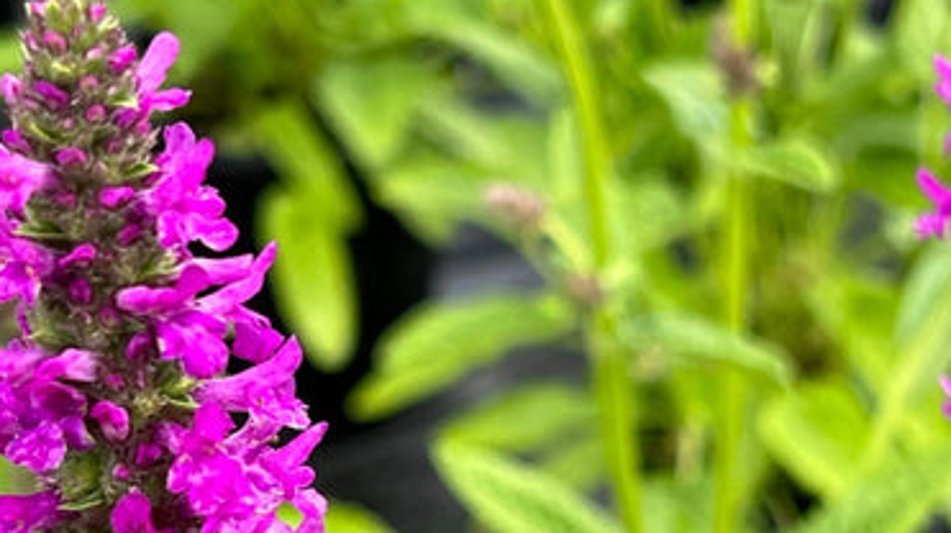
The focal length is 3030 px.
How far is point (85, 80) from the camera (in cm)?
29.2
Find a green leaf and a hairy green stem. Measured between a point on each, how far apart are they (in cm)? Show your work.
Green leaf: pixel (454, 344), depth ≈ 54.7 cm
Hairy green stem: pixel (739, 152), depth ≈ 47.8 cm
Gap in the image plane ≈ 5.6 cm
Depth gap = 54.7 − 47.8 = 6.9 cm
Distance = √(gap in the image plane² + depth gap²) = √(5.6² + 6.9²) = 8.9 cm
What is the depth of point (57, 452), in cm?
29.5
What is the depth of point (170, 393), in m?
0.300
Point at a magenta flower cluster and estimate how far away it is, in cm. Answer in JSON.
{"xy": [121, 390], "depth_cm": 29.8}
